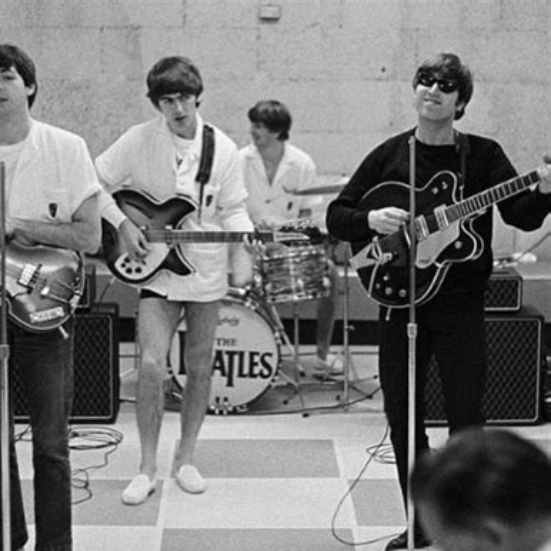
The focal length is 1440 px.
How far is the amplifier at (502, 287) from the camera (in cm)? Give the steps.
Endpoints: (504, 267), (504, 312)
Physical size ≈ 20.2 cm
Size in pixels = 312 - 267 = 45 px
Distance from the camera = focal length * physical size / size in pixels = 1440 * 20.2 / 45 = 646.4 cm
